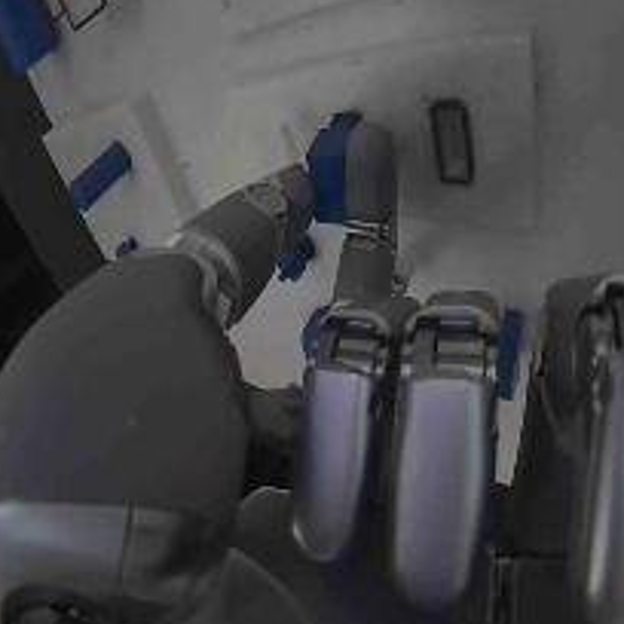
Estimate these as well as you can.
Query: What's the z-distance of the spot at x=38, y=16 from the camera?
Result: Depth: 7.5 inches.
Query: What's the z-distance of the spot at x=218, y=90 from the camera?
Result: Depth: 6.8 inches.
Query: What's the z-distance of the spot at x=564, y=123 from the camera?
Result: Depth: 4.2 inches.
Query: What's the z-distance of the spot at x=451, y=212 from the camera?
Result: Depth: 5.4 inches.
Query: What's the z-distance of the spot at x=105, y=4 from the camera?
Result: Depth: 5.7 inches.
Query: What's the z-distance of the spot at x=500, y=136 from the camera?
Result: Depth: 4.4 inches.
